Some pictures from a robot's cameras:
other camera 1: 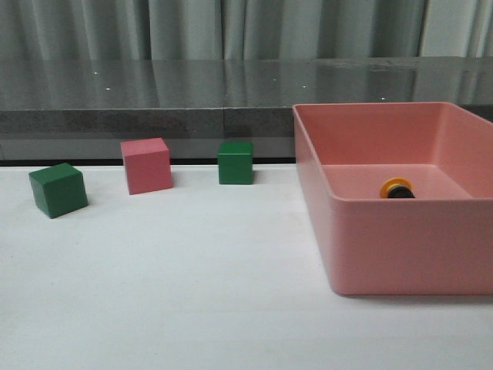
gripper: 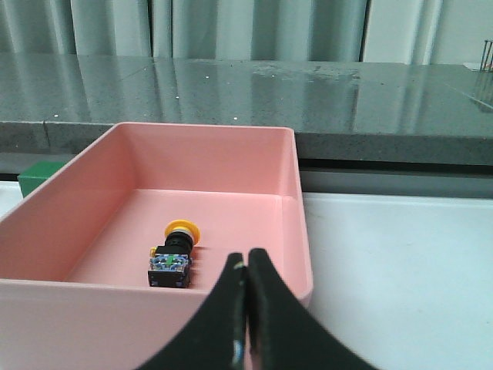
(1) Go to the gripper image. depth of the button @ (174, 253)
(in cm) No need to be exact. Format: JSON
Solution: {"answer_cm": 35}
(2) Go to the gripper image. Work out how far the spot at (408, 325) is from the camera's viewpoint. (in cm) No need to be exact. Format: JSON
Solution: {"answer_cm": 33}
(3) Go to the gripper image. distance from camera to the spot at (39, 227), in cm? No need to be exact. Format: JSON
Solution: {"answer_cm": 33}
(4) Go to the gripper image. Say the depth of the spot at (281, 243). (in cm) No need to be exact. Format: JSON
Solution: {"answer_cm": 44}
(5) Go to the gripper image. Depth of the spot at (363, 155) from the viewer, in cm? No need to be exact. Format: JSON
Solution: {"answer_cm": 52}
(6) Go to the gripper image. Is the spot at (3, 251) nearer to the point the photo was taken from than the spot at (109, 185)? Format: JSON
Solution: {"answer": true}
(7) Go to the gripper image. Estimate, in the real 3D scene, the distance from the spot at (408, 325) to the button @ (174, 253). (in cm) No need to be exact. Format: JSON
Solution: {"answer_cm": 22}
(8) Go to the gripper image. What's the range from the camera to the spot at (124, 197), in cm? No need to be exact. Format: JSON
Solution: {"answer_cm": 52}
